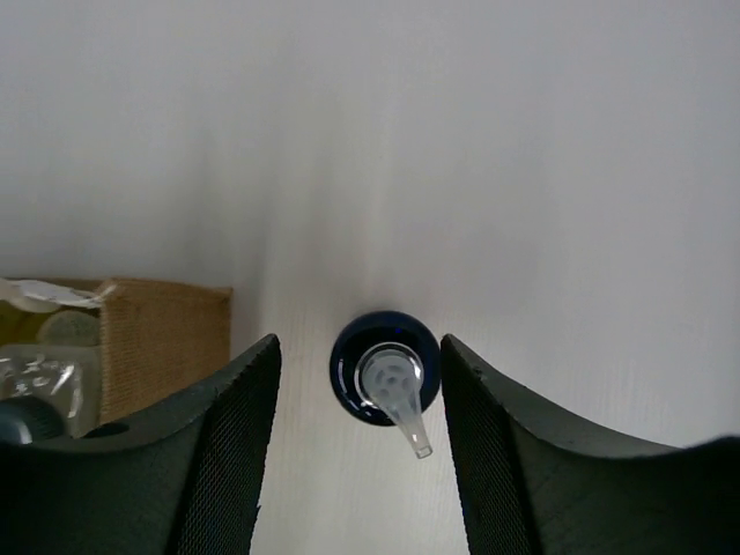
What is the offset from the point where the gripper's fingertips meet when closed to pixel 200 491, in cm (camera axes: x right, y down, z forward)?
(-2.6, 1.6, -7.1)

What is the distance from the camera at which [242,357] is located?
118 millimetres

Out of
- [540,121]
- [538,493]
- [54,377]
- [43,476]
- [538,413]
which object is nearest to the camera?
[43,476]

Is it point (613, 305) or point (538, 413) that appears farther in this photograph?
point (613, 305)

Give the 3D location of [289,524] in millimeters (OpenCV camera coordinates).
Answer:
(-61, 184, 340)

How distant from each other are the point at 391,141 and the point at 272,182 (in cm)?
9.9

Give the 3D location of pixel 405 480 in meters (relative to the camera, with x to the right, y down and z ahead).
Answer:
(0.027, 0.151, 0.343)

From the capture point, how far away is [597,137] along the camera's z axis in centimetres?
36.3

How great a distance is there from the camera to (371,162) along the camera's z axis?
35.7 cm

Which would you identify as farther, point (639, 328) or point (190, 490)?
point (639, 328)

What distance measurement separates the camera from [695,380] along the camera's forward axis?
13.84 inches

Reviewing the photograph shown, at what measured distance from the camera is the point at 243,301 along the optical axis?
34.9 centimetres

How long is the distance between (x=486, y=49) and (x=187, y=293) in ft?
0.980

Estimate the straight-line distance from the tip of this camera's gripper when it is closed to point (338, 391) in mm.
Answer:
74

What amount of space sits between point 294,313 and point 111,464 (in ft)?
0.984

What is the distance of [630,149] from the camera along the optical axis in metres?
0.362

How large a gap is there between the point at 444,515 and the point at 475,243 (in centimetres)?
20.9

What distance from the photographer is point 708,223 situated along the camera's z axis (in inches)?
14.16

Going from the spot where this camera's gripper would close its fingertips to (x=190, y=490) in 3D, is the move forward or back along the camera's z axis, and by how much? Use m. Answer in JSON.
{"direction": "back", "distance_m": 0.076}

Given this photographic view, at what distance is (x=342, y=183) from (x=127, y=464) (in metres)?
0.318

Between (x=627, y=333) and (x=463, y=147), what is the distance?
0.195 metres

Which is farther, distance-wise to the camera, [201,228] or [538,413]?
[201,228]

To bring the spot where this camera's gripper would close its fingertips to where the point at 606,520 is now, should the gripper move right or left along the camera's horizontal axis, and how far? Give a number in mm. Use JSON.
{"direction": "right", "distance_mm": 32}

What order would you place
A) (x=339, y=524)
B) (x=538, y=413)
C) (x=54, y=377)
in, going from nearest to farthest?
1. (x=538, y=413)
2. (x=54, y=377)
3. (x=339, y=524)

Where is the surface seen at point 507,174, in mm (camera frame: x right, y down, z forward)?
(109, -85, 359)

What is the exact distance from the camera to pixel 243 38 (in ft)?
1.188

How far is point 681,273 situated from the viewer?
0.357 meters
